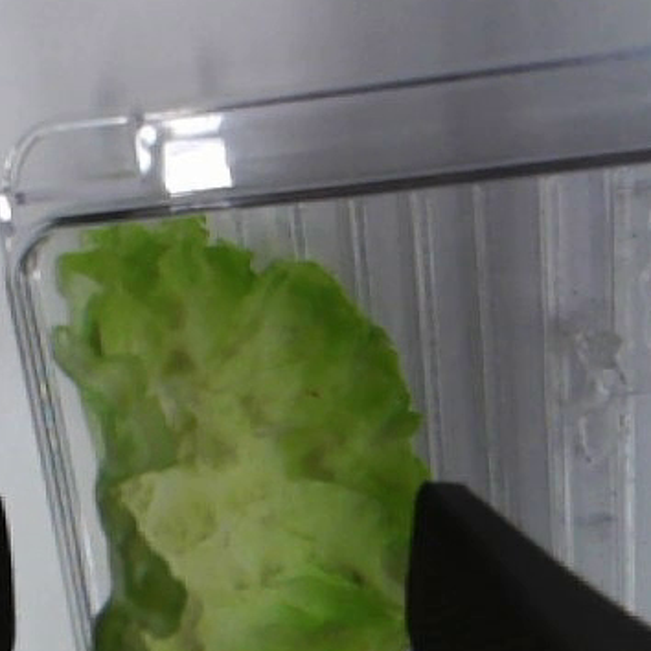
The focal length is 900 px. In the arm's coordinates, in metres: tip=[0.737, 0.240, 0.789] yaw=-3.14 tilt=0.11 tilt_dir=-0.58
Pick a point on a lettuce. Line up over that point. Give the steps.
Lettuce: at (252, 420)
Going straight down, the gripper lands at: (221, 422)
Offset right in the image ≈ 0.005 m
Offset up in the image ≈ 0.000 m
Image right, in the arm's axes = (cos(yaw), sin(yaw)) = (cos(-3.14), sin(-3.14)) = (-1.000, -0.002)
Image up, in the arm's axes = (-sin(yaw), cos(yaw)) = (0.002, -1.000)
Move = offset right * image right + offset up * image up = 0.005 * (-1.000, -0.002) + 0.000 * (0.002, -1.000) = (-0.005, 0.000) m
Target = tip + move = (0.737, 0.240) + (-0.005, 0.000) = (0.732, 0.240) m
Distance to move = sqrt((-0.005)^2 + 0.000^2) = 0.005 m
Lined up already (within 0.02 m)? 0.005 < 0.02, so yes
